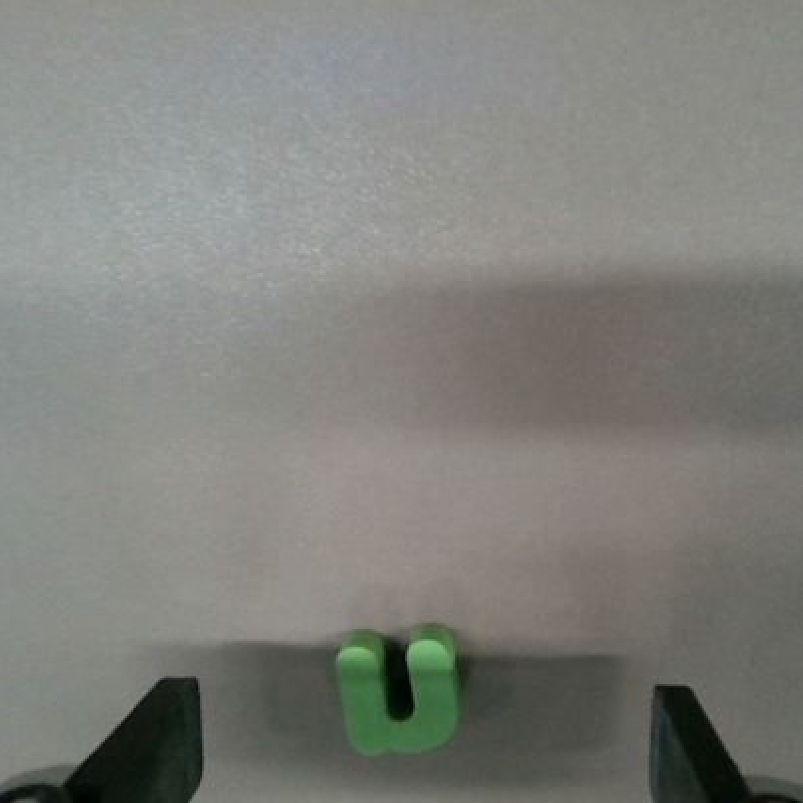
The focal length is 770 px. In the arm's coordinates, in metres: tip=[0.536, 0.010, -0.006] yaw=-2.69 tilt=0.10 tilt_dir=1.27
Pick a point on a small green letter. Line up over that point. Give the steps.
Small green letter: pixel (432, 697)
Going straight down, the gripper lands at: (426, 721)
Error right in the picture ≈ 0.002 m
Error up in the picture ≈ 0.009 m
Picture right, in the arm's axes = (cos(yaw), sin(yaw)) = (cos(-2.69), sin(-2.69)) = (-0.900, -0.436)
Picture up, in the arm's axes = (-sin(yaw), cos(yaw)) = (0.436, -0.900)
Move = error right * picture right + error up * picture up = 0.002 * (-0.900, -0.436) + 0.009 * (0.436, -0.900) = (0.002, -0.009) m
Target = tip + move = (0.536, 0.010) + (0.002, -0.009) = (0.538, 0.001) m
Distance to move = sqrt(0.002^2 + (-0.009)^2) = 0.009 m
Lined up before the move (within 0.02 m)? 0.009 < 0.02, so yes
